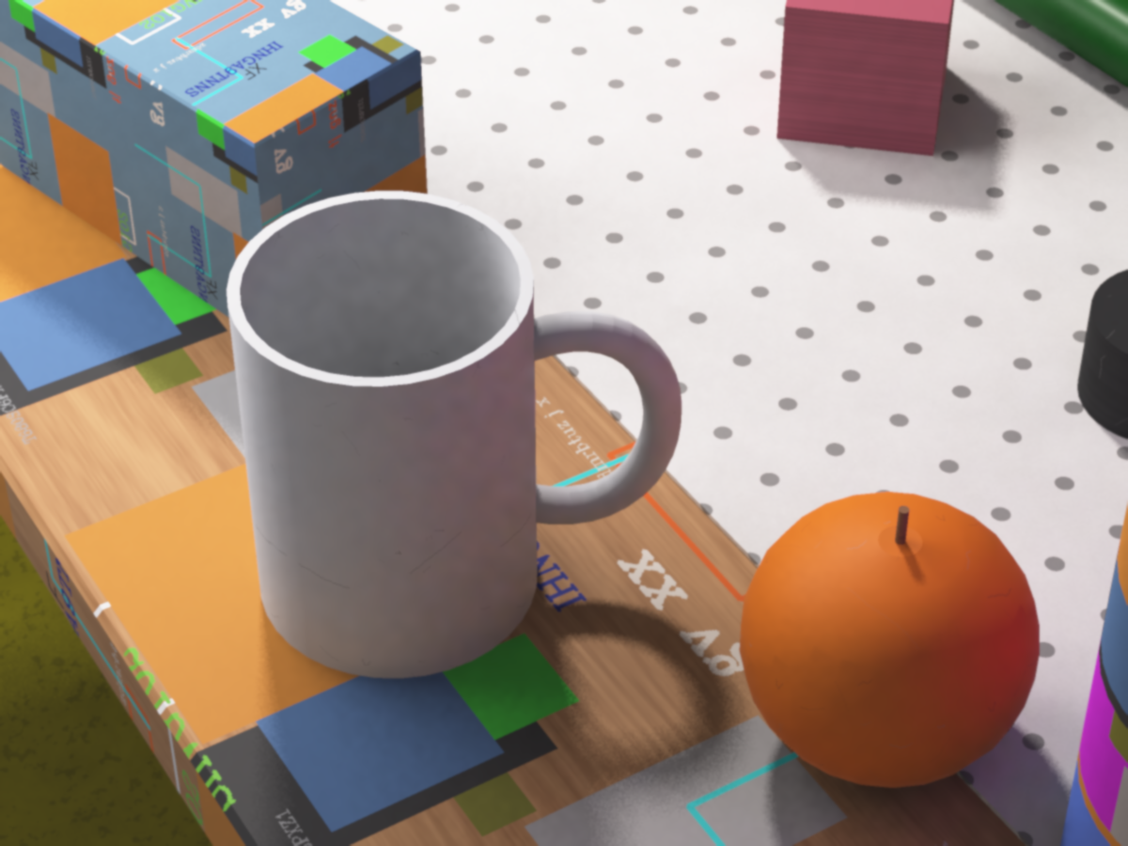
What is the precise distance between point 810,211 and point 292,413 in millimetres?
244

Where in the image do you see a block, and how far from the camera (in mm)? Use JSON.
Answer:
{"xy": [864, 72], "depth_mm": 812}

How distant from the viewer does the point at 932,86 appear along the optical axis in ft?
2.657

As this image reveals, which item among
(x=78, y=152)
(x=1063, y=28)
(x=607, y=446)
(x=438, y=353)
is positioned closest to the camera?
(x=438, y=353)

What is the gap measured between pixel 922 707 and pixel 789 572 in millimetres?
44

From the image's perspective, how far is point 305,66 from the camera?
74.0cm

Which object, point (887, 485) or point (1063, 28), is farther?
point (1063, 28)

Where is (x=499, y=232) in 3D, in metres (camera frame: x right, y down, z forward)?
(-0.016, -0.046, 0.643)

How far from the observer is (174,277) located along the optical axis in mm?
783

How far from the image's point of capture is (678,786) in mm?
643

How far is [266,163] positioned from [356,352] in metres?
0.069

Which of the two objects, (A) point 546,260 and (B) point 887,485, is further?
(A) point 546,260

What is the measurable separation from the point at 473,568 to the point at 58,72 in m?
0.220

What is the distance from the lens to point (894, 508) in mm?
620

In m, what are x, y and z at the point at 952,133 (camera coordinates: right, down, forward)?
(0.123, -0.091, 0.836)

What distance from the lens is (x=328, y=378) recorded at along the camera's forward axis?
23.79 inches

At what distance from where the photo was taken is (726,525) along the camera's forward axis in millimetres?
707

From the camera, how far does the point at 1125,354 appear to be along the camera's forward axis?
71.4 cm
